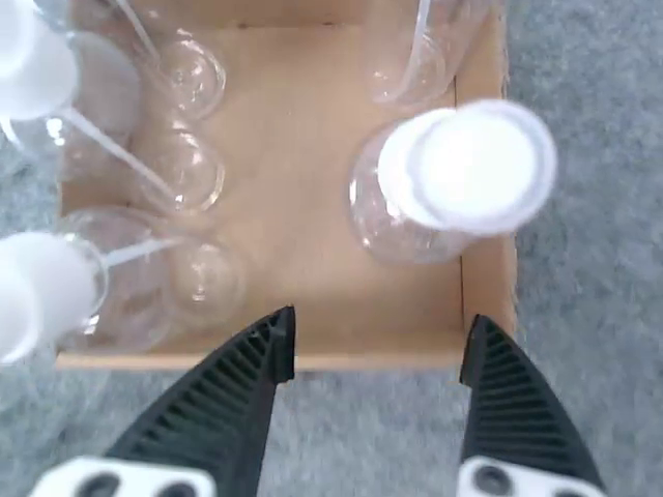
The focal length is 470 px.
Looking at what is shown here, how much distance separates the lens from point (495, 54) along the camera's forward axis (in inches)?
7.74

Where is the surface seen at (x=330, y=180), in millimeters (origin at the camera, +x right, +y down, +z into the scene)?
(-5, -35, 237)

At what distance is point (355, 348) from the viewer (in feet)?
0.599

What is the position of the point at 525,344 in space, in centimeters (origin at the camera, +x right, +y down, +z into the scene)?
(8.9, 4.6, 22.6)

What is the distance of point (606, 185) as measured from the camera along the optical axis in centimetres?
24.0

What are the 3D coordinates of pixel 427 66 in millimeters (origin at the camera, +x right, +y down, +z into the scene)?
(43, -90, 231)

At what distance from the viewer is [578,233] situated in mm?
236

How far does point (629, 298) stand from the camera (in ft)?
0.759

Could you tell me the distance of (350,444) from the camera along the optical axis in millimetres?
220

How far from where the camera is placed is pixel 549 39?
25.2cm

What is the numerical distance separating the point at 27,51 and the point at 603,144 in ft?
0.818

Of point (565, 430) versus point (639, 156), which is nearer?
point (565, 430)

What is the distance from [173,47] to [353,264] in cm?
14.9

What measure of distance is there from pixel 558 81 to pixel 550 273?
10.3cm

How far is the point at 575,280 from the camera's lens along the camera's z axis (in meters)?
0.232

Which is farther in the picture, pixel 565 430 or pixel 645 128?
pixel 645 128

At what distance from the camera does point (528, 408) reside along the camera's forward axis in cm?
9.5

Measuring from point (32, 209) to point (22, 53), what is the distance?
0.151 m

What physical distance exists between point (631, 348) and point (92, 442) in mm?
260

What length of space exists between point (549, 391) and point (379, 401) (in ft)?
0.437
